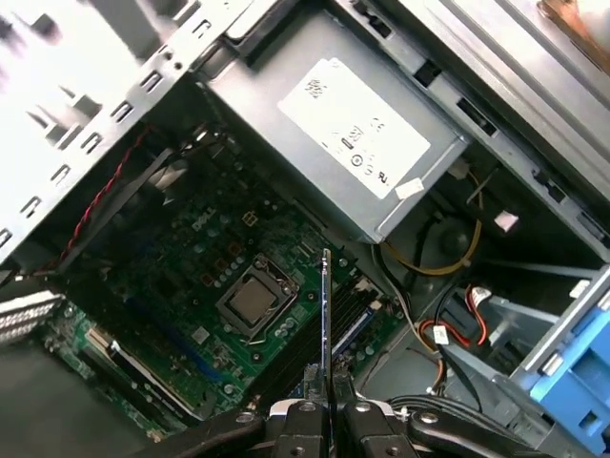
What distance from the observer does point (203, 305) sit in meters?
0.346

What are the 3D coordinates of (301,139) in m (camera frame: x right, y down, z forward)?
(-0.001, -0.052, 0.210)

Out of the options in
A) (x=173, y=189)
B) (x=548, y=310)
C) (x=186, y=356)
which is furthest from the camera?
(x=186, y=356)

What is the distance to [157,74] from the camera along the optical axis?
7.60 inches

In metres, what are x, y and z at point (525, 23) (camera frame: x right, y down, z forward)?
(0.224, -0.212, 0.376)

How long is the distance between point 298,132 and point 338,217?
64 mm

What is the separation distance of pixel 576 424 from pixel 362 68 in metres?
0.226

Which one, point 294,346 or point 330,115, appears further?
point 294,346

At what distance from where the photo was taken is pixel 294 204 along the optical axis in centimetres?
35.4

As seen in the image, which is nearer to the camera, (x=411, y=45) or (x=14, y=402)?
(x=411, y=45)

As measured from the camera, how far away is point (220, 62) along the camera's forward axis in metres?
0.207

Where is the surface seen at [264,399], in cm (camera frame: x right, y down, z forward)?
(-3.5, 14.9, 33.9)

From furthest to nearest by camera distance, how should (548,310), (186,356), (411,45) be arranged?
(186,356) → (548,310) → (411,45)

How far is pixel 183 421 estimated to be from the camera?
277mm

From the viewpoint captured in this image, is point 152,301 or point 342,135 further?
point 152,301

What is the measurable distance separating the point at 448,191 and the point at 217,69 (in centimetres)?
23.1

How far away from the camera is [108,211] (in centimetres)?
20.4

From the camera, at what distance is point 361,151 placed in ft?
0.693

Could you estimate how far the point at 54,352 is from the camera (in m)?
0.340

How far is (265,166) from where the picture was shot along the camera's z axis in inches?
13.82

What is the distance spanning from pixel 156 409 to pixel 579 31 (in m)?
0.543

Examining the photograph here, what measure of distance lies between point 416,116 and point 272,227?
17.7 cm

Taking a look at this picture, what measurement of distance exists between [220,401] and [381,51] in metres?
0.313
